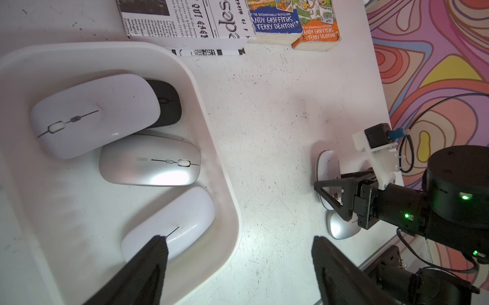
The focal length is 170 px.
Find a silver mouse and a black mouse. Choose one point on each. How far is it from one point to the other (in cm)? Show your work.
Silver mouse: at (143, 159), depth ≈ 20.0 cm
Black mouse: at (170, 107), depth ≈ 22.5 cm
Offset across the image ≈ 6.6 cm
Depth offset = 22.5 − 20.0 = 2.5 cm
Total distance = √(offset across the image² + depth offset²) = √(6.6² + 2.5²) = 7.1 cm
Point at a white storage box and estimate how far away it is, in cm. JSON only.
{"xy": [77, 213], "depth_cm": 18.4}
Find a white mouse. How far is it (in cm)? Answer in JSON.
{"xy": [104, 109], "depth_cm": 17.5}
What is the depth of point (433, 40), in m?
0.500
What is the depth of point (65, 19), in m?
0.201
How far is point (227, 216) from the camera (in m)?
0.233
